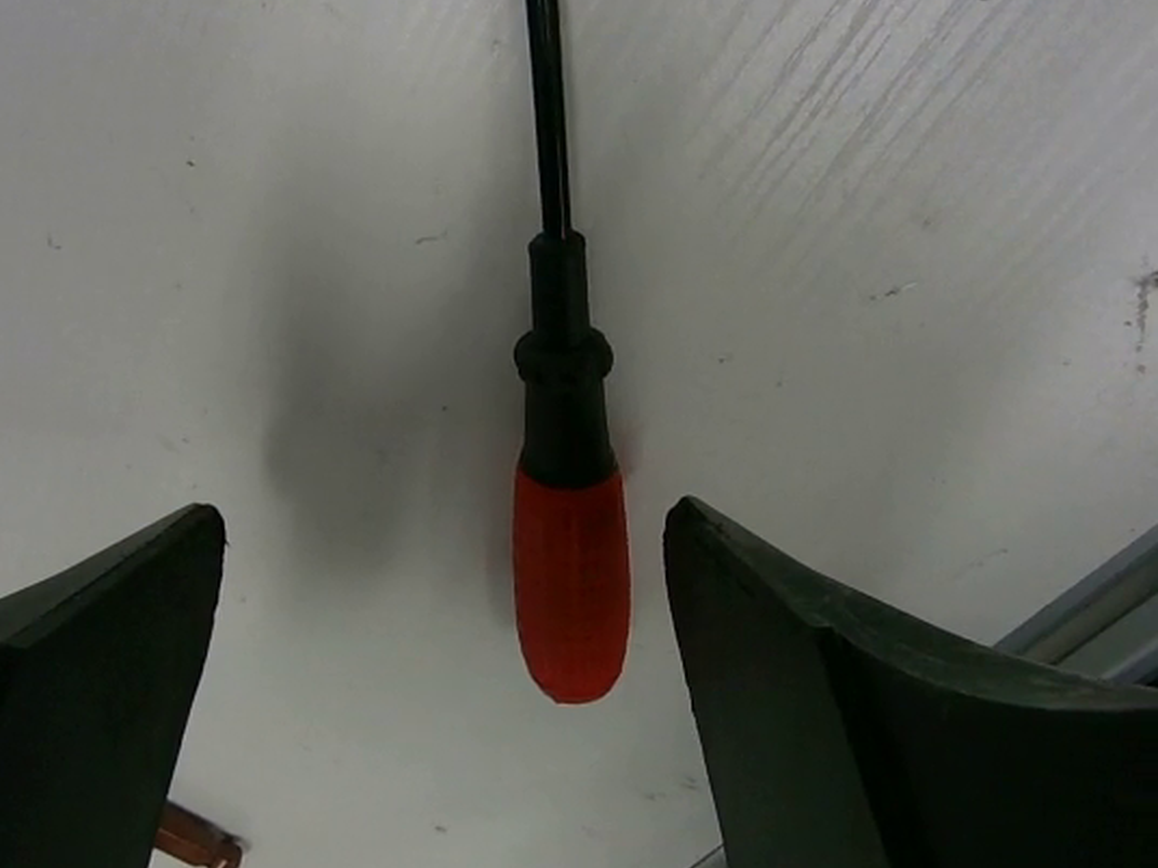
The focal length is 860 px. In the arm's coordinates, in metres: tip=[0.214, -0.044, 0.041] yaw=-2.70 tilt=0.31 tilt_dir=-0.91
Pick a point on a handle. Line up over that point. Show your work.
Handle: at (571, 575)
Going straight down, the gripper lands at: (449, 456)
Gap right in the picture ≈ 0.023 m
Gap up in the picture ≈ -0.012 m
Picture right, in the arm's axes = (cos(yaw), sin(yaw)) = (cos(-2.70), sin(-2.70)) = (-0.904, -0.427)
Picture up, in the arm's axes = (-sin(yaw), cos(yaw)) = (0.427, -0.904)
Move = gap right × picture right + gap up × picture up = 0.023 × (-0.904, -0.427) + (-0.012) × (0.427, -0.904) = (-0.026, 0.001) m
Target = tip + move = (0.214, -0.044) + (-0.026, 0.001) = (0.188, -0.043) m
Length of the move = √((-0.026)² + 0.001²) = 0.026 m
Already lined up (within 0.02 m)? 0.026 ≥ 0.02, so no
